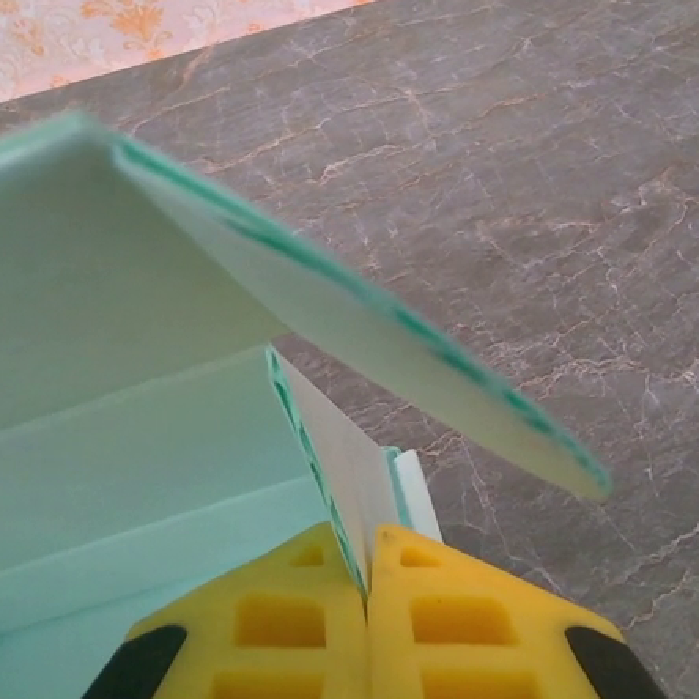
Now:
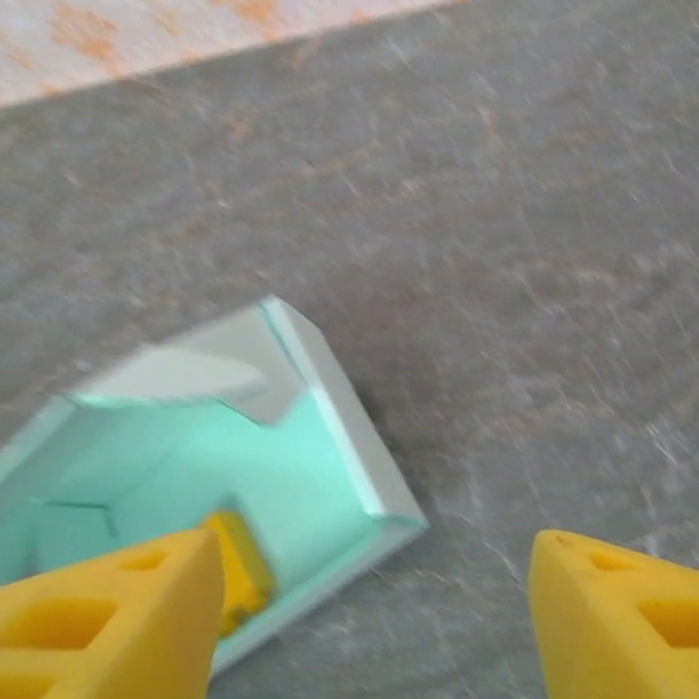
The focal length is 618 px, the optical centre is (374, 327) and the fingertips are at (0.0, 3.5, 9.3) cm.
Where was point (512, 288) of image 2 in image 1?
[479, 251]
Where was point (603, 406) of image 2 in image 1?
[622, 359]
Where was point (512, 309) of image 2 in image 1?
[483, 272]
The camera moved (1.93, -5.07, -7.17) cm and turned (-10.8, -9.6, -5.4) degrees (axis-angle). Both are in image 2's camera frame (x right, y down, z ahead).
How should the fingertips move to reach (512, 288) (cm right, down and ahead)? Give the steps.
In image 1: (479, 251)
Lens distortion: small
Without the rotation = (479, 251) rotated by (10.8, 9.6, 5.4) degrees = (610, 138)
Disparity in y = 138 − 288 = -150 px
Pixels from centre = 138 − 327 = -189 px
Depth = (focal length × move down − pixels from centre × move ahead) ÷ disparity = (618 × (-5.07) − (-189) × (-7.17)) ÷ (-150) = (-3133.26 − 1355.13) ÷ (-150) = -4488.39 ÷ (-150) = 29.9 cm
Right of the camera = (x − centre x) × depth ÷ focal length = (512 − 374) × 29.9 ÷ 618 = 6.7 cm
Down from the camera = (y − centre y) × depth ÷ focal length = (288 − 327) × 29.9 ÷ 618 = -1.9 cm
Offset = (right, down, depth) − fingertips = (6.7, -1.9, 29.9) − (0.0, 3.5, 9.3) = (6.7, -5.4, 20.6) cm
Between the fingers? no
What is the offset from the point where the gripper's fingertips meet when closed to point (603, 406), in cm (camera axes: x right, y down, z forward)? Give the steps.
In image 1: (622, 359)
Lens distortion: small
Without the rotation = (622, 359) rotated by (10.8, 9.6, 5.4) degrees = (755, 270)
Disparity in x = 755 − 603 = 152 px
Pixels from centre = 755 − 374 = 381 px
Depth = (focal length × move right − pixels from centre × move ahead) ÷ disparity = (618 × 1.93 − 381 × (-7.17)) ÷ 152 = (1192.74 − (-2731.77)) ÷ 152 = 3924.51 ÷ 152 = 25.8 cm
Right of the camera = (x − centre x) × depth ÷ focal length = (603 − 374) × 25.8 ÷ 618 = 9.6 cm
Down from the camera = (y − centre y) × depth ÷ focal length = (406 − 327) × 25.8 ÷ 618 = 3.3 cm
Offset = (right, down, depth) − fingertips = (9.6, 3.3, 25.8) − (0.0, 3.5, 9.3) = (9.6, -0.2, 16.5) cm
Between the fingers? no
